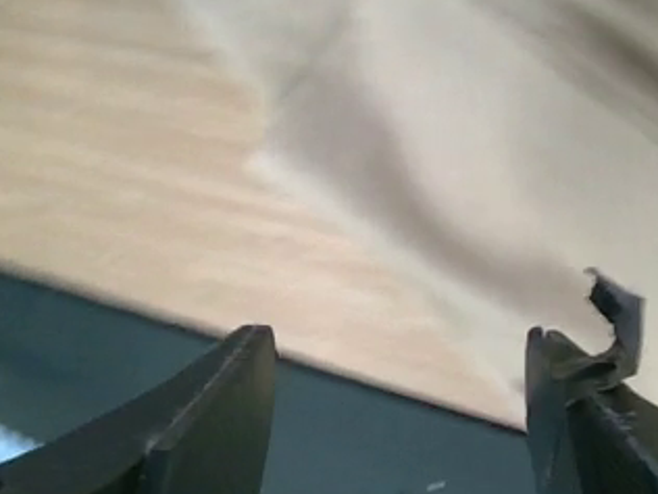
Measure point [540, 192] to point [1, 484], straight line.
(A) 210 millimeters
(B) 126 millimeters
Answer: (A)
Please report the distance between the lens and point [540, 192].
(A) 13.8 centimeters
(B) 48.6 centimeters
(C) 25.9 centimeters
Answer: (C)
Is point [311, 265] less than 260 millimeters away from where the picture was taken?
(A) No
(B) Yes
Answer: (A)
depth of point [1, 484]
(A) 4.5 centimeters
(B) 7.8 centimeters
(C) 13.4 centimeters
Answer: (B)
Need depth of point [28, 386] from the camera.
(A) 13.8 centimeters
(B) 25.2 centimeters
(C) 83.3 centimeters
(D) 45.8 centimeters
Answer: (D)
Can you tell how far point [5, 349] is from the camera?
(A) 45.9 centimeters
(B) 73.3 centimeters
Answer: (A)
